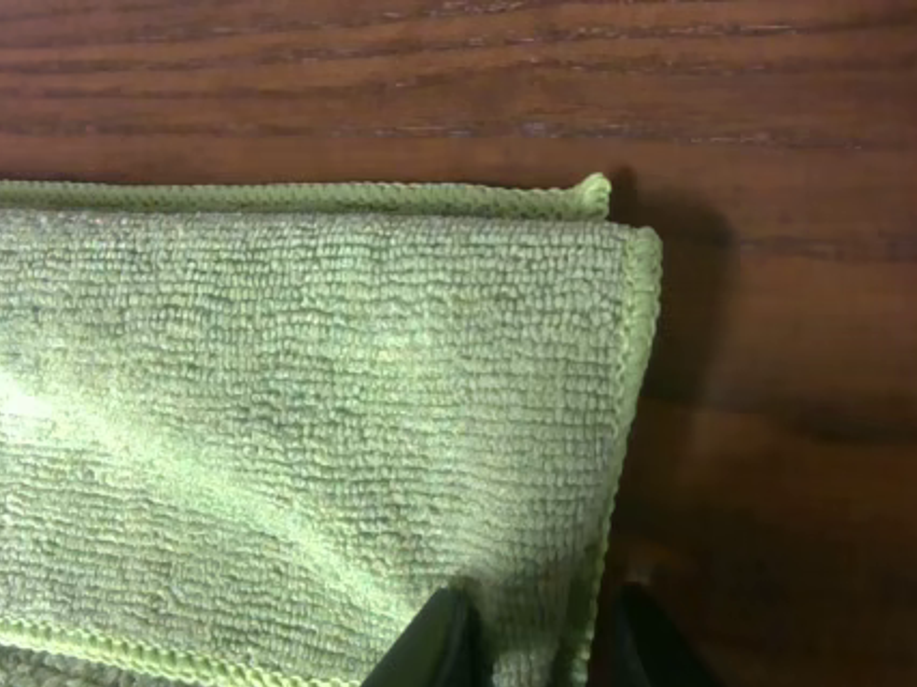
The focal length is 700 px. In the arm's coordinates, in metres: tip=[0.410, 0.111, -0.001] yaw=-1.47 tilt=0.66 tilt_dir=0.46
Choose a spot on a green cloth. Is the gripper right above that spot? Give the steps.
Green cloth: pixel (240, 410)
Where the gripper would land: (526, 641)
Offset right in the image ~ -0.046 m
Offset up in the image ~ 0.033 m
Image right, in the arm's axes = (cos(yaw), sin(yaw)) = (cos(-1.47), sin(-1.47)) = (0.101, -0.995)
Image up, in the arm's axes = (-sin(yaw), cos(yaw)) = (0.995, 0.101)
Move = offset right * image right + offset up * image up = -0.046 * (0.101, -0.995) + 0.033 * (0.995, 0.101) = (0.028, 0.049) m
Target = tip + move = (0.410, 0.111) + (0.028, 0.049) = (0.438, 0.160) m
Length of the move = sqrt(0.028**2 + 0.049**2) = 0.056 m
Lined up (within 0.02 m)? 0.056 >= 0.02, so no
